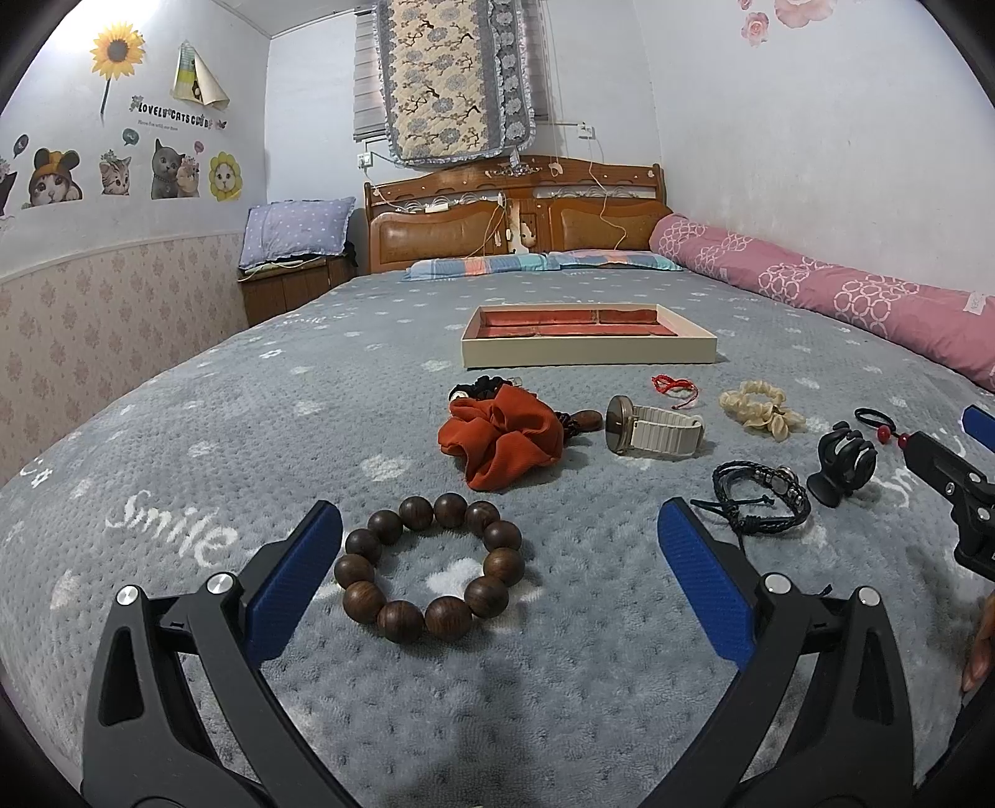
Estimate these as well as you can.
Q: If you were moving the shallow beige tray located at 692,346 instead, would you move it right or left, as the camera sees it, to put it dead centre?
Options: left | right
A: left
Q: In the camera image, which way does the gripper travel when it goes straight from the orange scrunchie located at 505,436 over to the cream scrunchie located at 754,413: left or right?
Options: right | left
A: right
Q: To drag the cream scrunchie located at 754,413 toward the centre of the photo, which way should it be pulled, right or left?
Options: right | left
A: left
